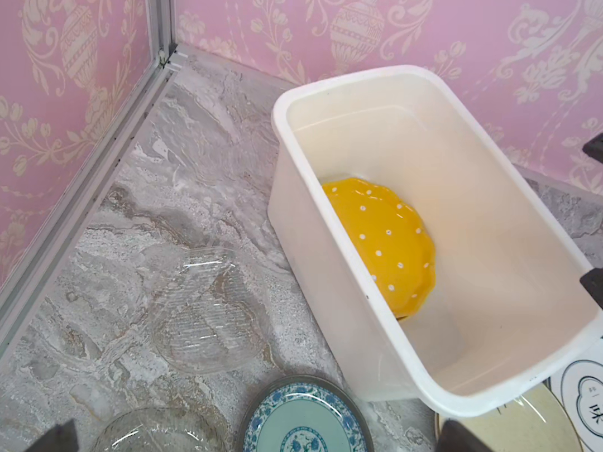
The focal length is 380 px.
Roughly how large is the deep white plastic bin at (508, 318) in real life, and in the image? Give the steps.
Real size ~ 33.4 cm
Edge pixels: (344, 75), (507, 401)
Size in the image = sqrt((507 - 344)**2 + (401 - 75)**2) = 364 px
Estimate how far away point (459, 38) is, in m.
0.556
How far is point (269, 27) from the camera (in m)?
0.633
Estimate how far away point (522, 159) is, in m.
0.680
